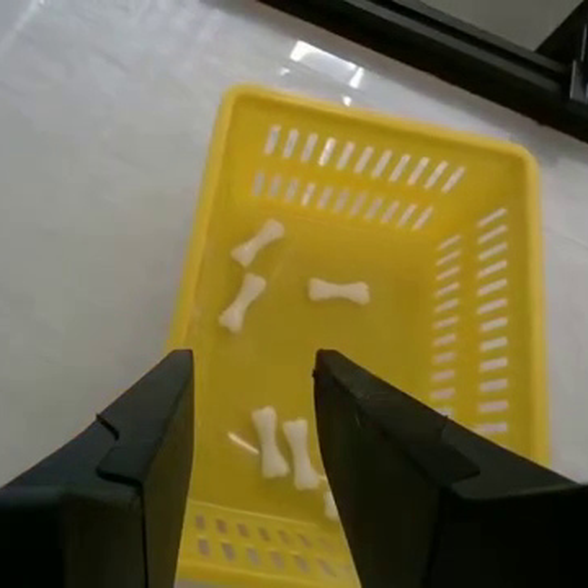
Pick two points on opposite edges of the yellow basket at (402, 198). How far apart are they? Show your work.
Real size ≈ 11.6 cm
Edge pixels: (170, 339), (542, 329)
Size in the image = √((542 - 170)² + (339 - 329)²) = 372 px
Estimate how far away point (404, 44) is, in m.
0.26
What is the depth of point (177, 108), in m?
0.25
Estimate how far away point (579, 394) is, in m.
0.22
